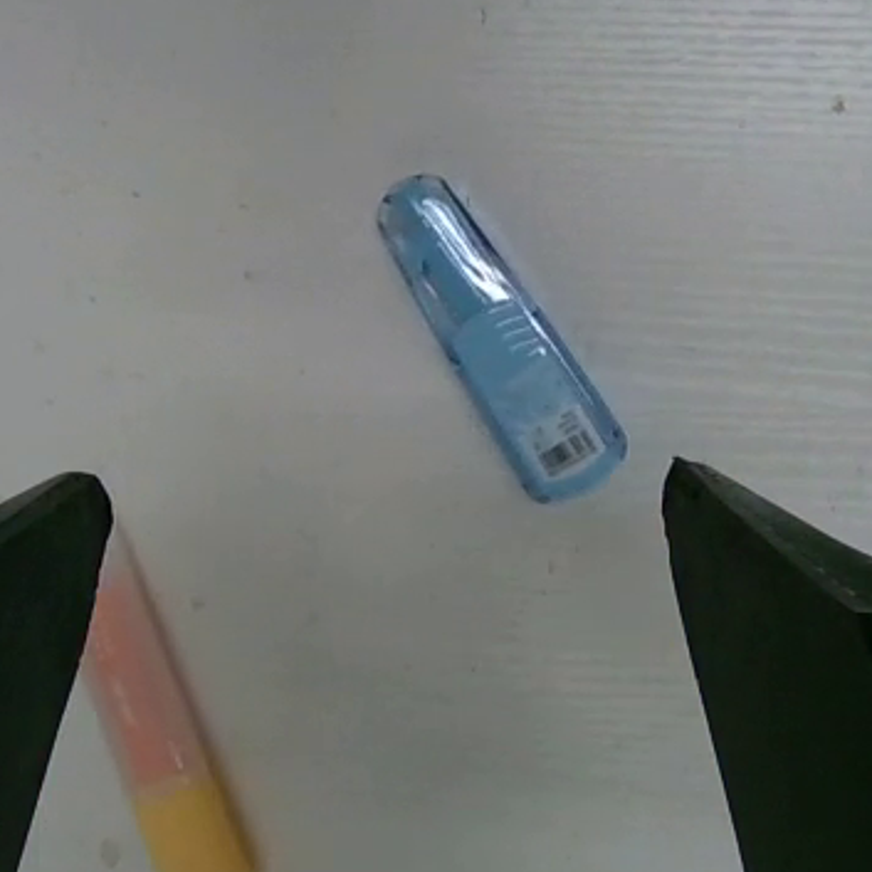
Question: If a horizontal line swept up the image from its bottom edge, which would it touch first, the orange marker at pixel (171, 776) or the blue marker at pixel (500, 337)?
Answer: the orange marker

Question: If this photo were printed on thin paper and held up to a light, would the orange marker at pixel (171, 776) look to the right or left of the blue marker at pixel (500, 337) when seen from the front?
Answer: left

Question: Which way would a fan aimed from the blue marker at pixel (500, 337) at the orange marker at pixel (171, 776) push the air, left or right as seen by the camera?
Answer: left

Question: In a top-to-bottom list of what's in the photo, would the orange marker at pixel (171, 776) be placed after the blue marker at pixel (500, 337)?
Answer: yes

